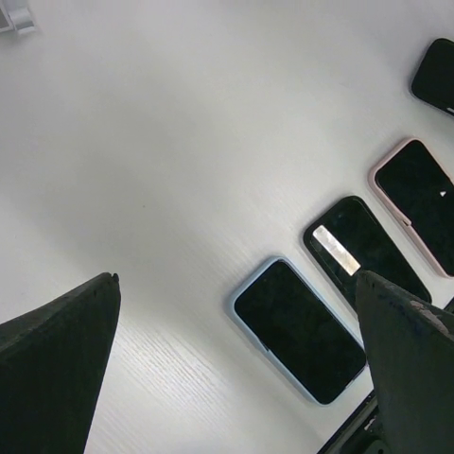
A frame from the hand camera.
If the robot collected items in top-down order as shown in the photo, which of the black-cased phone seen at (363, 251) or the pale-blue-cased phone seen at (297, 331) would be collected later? The pale-blue-cased phone.
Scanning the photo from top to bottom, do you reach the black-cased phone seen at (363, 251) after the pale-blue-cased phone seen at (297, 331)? No.
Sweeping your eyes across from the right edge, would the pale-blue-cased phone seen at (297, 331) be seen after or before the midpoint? Before.
